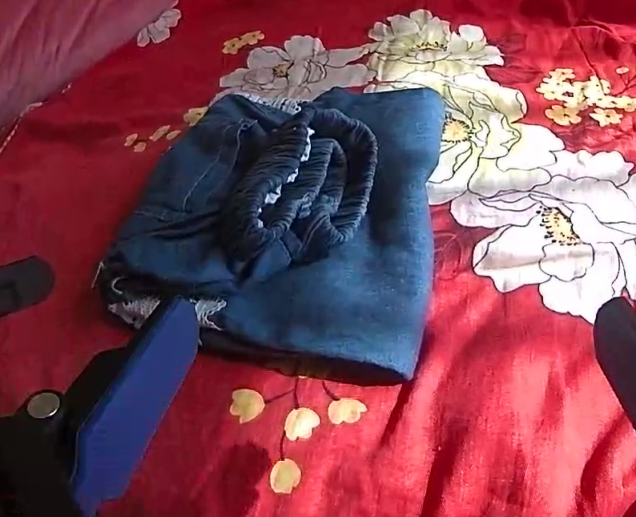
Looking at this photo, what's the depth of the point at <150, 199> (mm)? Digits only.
295
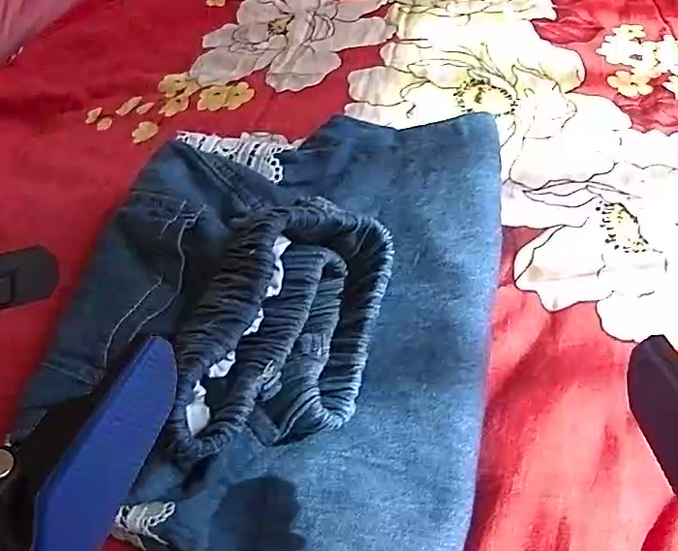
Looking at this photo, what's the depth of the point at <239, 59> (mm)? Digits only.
434
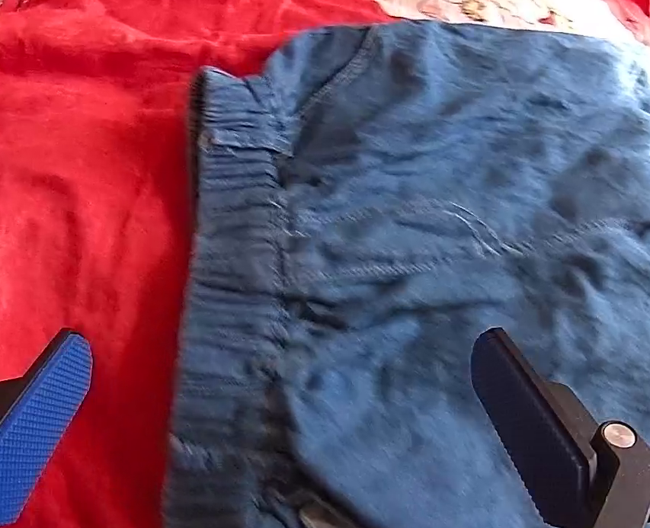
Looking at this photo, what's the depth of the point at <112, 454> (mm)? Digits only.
153
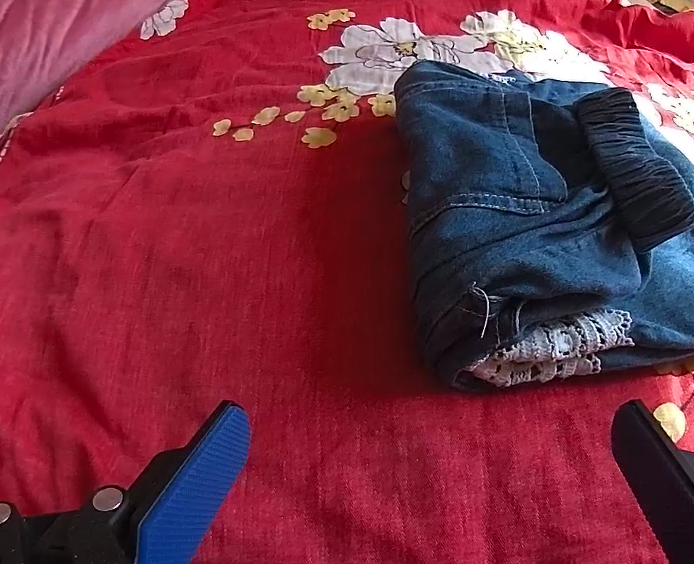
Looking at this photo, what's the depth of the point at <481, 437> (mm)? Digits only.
160
